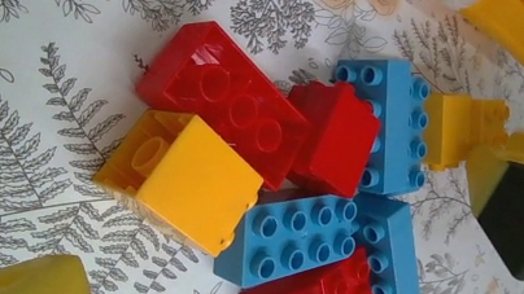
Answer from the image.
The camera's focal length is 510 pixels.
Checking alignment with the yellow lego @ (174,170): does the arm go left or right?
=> left
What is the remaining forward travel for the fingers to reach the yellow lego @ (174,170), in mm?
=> 60 mm
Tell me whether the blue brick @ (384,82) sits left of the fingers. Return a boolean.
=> false
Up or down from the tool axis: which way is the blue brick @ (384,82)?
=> down
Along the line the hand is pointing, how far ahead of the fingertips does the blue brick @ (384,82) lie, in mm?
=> 144 mm
